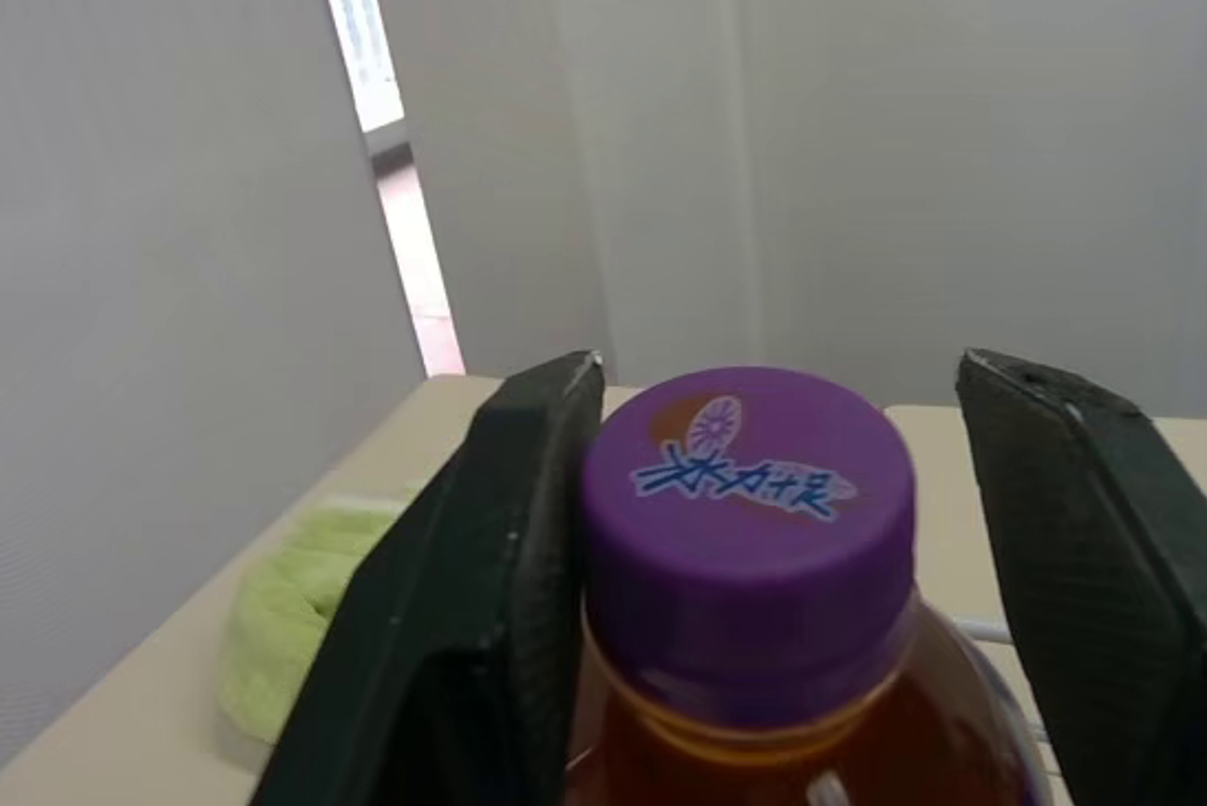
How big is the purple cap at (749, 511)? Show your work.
Real size ≈ 3.2 cm
Opposite edges: (749, 367), (749, 727)
Size in the image = 727 - 367 = 360 px
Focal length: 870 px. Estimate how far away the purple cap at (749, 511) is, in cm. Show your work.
Depth = focal length · real size / size in the image = 870 · 3.2 / 360 = 7.7 cm
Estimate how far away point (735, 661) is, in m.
0.066
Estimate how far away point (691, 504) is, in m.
0.071
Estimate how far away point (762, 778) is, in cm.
7.2
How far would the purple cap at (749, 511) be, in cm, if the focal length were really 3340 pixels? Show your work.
Depth = focal length · real size / size in the image = 3340 · 3.2 / 360 = 29.7 cm
